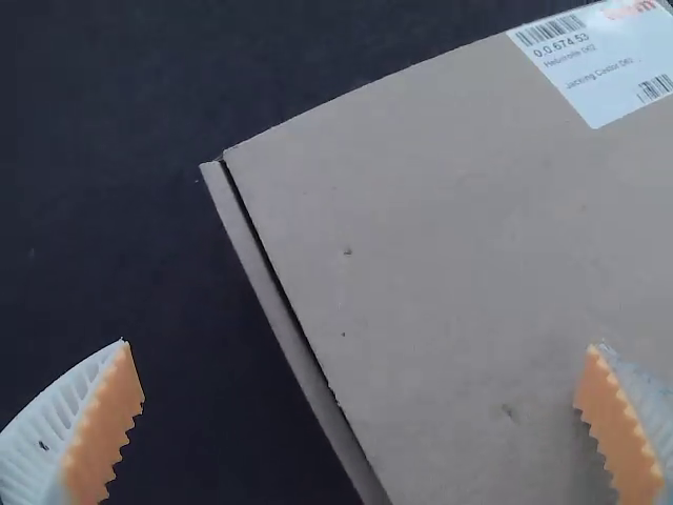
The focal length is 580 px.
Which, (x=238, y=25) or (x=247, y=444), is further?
(x=238, y=25)

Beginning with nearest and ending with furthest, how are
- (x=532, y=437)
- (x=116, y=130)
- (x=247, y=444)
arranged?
1. (x=532, y=437)
2. (x=247, y=444)
3. (x=116, y=130)

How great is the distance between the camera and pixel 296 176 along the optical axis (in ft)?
0.520

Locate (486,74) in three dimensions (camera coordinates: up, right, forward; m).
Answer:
(0.059, 0.039, 0.170)

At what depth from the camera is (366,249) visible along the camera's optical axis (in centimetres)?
15.2

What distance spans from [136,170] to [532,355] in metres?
0.198

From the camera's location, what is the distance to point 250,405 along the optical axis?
222mm

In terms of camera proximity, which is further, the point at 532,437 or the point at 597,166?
the point at 597,166

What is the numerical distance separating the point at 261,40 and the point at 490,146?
0.161 m

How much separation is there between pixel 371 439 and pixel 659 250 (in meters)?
0.098

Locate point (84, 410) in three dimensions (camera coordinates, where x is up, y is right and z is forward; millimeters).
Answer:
(-31, -58, 104)

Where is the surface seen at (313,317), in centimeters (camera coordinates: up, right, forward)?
(-1.4, -1.2, 14.6)

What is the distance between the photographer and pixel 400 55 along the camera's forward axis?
26.5 cm

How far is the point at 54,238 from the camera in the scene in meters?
0.245

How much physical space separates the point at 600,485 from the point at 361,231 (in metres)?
0.095

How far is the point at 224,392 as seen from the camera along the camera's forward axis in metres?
0.224

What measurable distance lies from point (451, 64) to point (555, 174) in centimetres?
4.8

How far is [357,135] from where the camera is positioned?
0.534 ft

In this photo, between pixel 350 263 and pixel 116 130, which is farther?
pixel 116 130

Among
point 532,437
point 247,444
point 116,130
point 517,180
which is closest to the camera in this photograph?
point 532,437

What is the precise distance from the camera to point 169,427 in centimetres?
22.0

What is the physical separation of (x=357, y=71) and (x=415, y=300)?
0.154m

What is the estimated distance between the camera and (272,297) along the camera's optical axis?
151 millimetres
